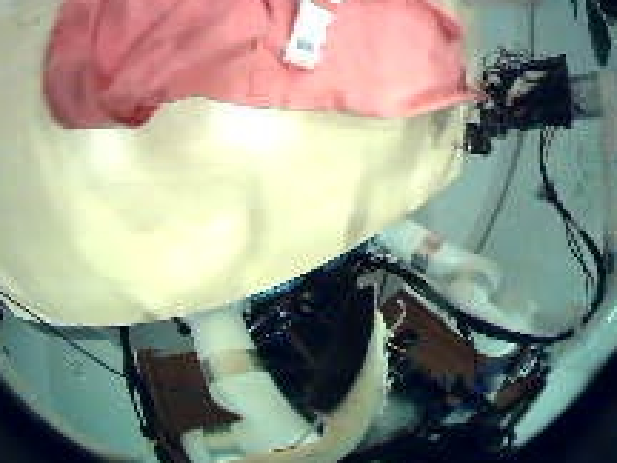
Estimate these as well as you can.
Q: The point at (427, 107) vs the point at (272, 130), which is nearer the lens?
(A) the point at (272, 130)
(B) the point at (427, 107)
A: (A) the point at (272, 130)
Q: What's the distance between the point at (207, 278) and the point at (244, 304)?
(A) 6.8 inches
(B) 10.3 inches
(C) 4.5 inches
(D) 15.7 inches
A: (A) 6.8 inches
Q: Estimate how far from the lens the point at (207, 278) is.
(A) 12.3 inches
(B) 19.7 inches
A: (A) 12.3 inches
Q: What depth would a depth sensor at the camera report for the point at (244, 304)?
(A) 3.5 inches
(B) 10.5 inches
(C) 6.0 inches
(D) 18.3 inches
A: (D) 18.3 inches
